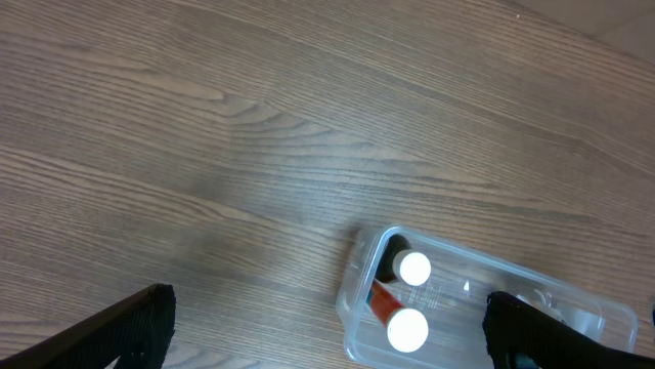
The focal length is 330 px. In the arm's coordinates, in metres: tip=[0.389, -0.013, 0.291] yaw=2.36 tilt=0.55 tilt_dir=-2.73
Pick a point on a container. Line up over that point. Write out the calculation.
Container: at (469, 275)
Going straight down, the gripper lands at: (272, 226)
Gap right in the image ≈ 0.256 m
Gap up in the image ≈ -0.064 m
Image right, in the arm's axes = (cos(yaw), sin(yaw)) = (cos(2.36), sin(2.36)) = (-0.710, 0.704)
Image up, in the arm's axes = (-sin(yaw), cos(yaw)) = (-0.704, -0.710)
Move = gap right × image right + gap up × image up = 0.256 × (-0.710, 0.704) + (-0.064) × (-0.704, -0.710) = (-0.137, 0.226) m
Target = tip + move = (0.389, -0.013) + (-0.137, 0.226) = (0.252, 0.213) m
Length of the move = √((-0.137)² + 0.226²) = 0.264 m
Lined up before moving (within 0.02 m)? 0.264 ≥ 0.02, so no
